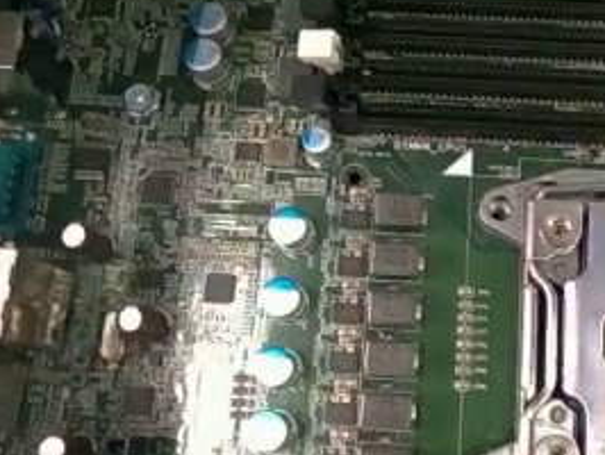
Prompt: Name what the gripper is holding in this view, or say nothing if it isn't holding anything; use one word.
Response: Nothing

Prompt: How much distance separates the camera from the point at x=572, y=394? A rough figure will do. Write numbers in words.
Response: eighteen centimetres

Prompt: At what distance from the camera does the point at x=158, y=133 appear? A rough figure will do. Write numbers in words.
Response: twenty-one centimetres

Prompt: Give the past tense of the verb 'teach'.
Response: It is 'taught'.

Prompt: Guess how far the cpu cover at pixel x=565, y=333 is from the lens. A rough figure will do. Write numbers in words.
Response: eighteen centimetres

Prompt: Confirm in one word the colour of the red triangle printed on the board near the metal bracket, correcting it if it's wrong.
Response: White

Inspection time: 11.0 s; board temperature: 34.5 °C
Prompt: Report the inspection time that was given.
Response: 11.0 s

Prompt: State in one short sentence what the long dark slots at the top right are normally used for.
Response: They hold a computer's memory modules.

